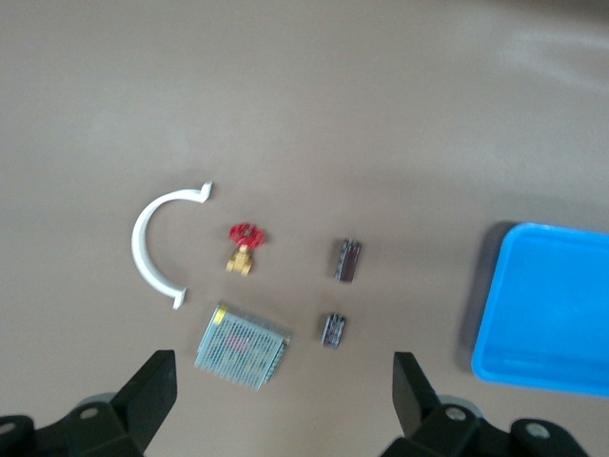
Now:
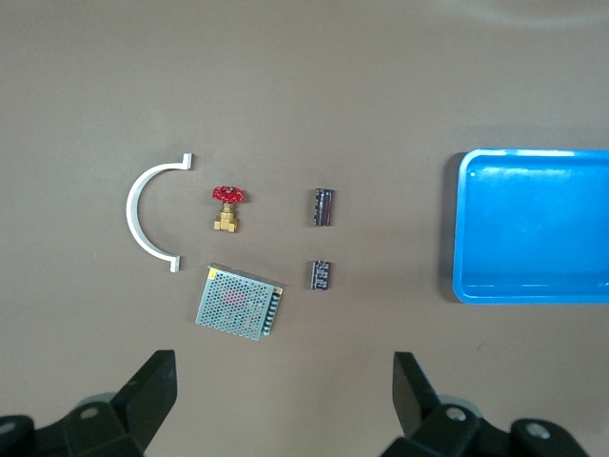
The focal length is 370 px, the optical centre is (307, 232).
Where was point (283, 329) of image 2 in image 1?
[285, 380]
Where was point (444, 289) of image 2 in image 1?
[461, 361]
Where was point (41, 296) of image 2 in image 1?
[33, 310]
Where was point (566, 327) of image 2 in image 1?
[584, 415]
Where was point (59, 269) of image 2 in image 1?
[54, 286]
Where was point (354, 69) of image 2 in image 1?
[406, 112]
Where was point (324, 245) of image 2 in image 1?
[342, 298]
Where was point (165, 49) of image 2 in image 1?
[195, 60]
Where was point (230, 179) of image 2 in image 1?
[251, 215]
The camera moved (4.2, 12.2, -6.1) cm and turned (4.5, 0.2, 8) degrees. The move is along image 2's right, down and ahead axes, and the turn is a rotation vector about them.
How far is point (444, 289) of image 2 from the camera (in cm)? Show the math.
Match in image 1: (461, 361)
Lens distortion: small
Corrected for the turn = (461, 361) rotated by (-4.5, -0.2, -8) degrees = (483, 371)
Disparity in y = 371 - 289 = 82 px
Pixels from centre = 371 - 232 = 139 px
Depth = (focal length × move down - pixels from centre × move ahead) / disparity = (370 × 12.2 - 139 × (-6.1)) / 82 = (4514 - (-847.9)) / 82 = 5361.9 / 82 = 65.4 cm
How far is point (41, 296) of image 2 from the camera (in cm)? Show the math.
Match in image 1: (33, 310)
Lens distortion: small
Corrected for the turn = (33, 310) rotated by (-4.5, -0.2, -8) degrees = (40, 380)
Disparity in y = 380 - 296 = 84 px
Pixels from centre = 380 - 232 = 148 px
Depth = (focal length × move down - pixels from centre × move ahead) / disparity = (370 × 12.2 - 148 × (-6.1)) / 84 = (4514 - (-902.8)) / 84 = 5416.8 / 84 = 64.5 cm
